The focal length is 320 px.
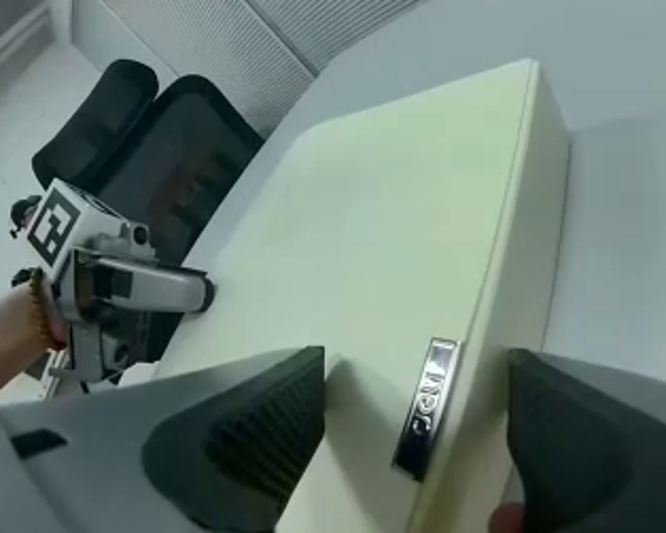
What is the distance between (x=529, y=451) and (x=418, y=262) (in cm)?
6.6

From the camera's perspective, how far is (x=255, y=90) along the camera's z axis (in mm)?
1868

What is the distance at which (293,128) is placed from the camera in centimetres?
60.4

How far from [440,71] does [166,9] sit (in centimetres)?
212.4

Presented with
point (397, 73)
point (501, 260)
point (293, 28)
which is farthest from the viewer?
point (293, 28)

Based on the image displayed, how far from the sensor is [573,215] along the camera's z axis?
12.8 cm

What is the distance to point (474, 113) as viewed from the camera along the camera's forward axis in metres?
0.11

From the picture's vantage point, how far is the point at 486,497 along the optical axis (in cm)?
9.3

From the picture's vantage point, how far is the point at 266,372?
8.1cm

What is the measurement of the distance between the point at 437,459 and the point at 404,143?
0.391 feet

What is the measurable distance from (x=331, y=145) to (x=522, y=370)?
0.489ft

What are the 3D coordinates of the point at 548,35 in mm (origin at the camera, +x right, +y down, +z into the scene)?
(189, -209, 199)

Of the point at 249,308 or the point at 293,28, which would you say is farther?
the point at 293,28

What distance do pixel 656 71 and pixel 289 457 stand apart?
0.27 metres

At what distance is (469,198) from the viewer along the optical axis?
0.332 feet

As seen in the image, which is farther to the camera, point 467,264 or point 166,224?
point 166,224

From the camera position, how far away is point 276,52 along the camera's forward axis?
4.916ft

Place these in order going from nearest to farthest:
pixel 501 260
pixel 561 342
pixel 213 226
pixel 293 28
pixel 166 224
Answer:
pixel 501 260 → pixel 561 342 → pixel 213 226 → pixel 166 224 → pixel 293 28

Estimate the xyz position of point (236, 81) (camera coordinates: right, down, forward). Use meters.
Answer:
(-0.672, -1.141, 1.876)

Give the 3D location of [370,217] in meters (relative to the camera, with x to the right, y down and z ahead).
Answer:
(0.014, -0.019, 0.127)

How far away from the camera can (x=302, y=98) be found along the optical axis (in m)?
0.72

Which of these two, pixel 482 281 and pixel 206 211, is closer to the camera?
pixel 482 281

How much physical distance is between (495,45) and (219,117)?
0.69m
